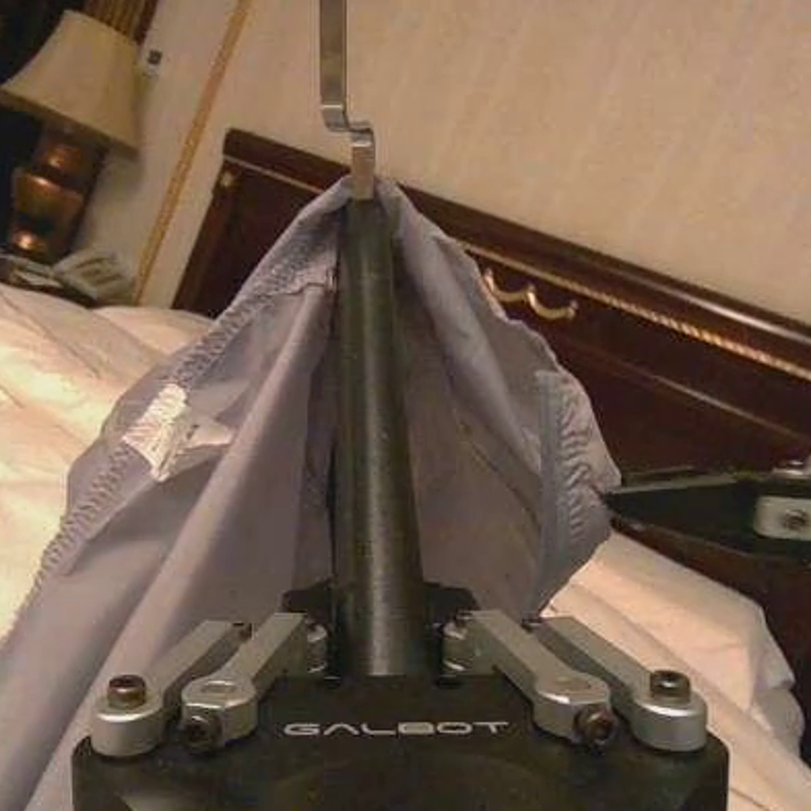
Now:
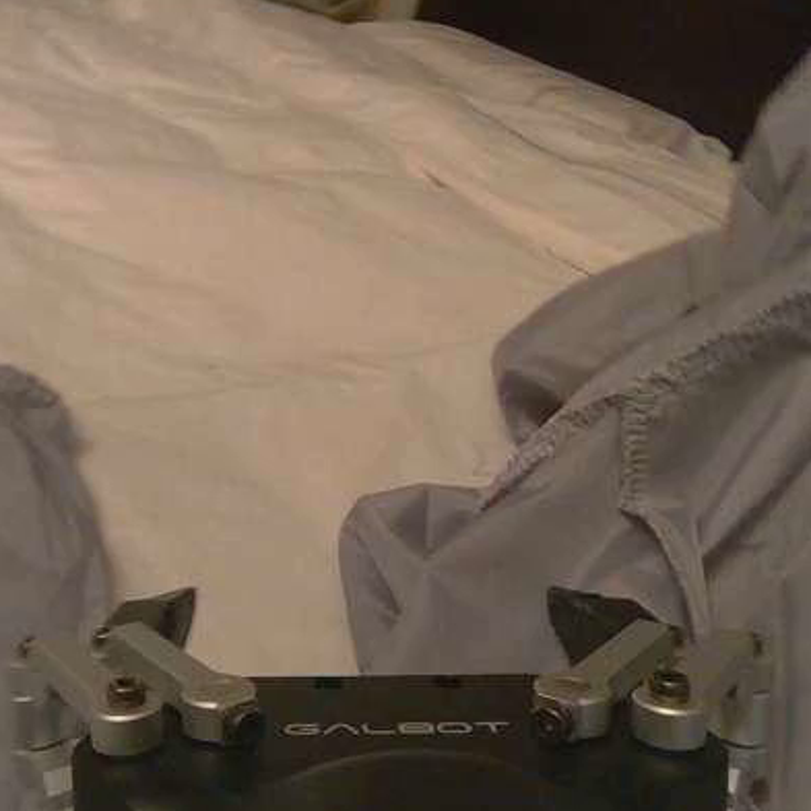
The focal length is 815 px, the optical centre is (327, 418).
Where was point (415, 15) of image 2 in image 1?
[172, 301]
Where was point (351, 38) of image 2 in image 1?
[94, 325]
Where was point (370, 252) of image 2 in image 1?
[20, 577]
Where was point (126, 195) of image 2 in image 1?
out of view
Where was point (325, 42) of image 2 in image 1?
[60, 334]
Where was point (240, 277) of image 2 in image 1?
out of view
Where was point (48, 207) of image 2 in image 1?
out of view
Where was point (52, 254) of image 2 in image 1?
out of view
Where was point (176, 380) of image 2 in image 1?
out of view
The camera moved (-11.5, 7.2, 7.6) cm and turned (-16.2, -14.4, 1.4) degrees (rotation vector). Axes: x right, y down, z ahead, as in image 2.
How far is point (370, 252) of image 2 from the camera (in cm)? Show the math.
Match in image 1: (20, 577)
Lens distortion: small
Without the rotation = (20, 577) rotated by (16.2, 14.4, -1.4) degrees = (243, 345)
Shift in x = 243 − 370 = -127 px
Pixels from centre = 243 − 327 = -84 px
Depth = (focal length × move right − pixels from centre × move ahead) / shift = (815 × (-11.5) − (-84) × 7.6) / (-127) = (-9372.5 − (-638.4)) / (-127) = -8734.1 / (-127) = 68.8 cm
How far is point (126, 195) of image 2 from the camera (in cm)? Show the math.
Match in image 1: out of view, so can't triangulate
Estimated depth ≈ 61.6 cm
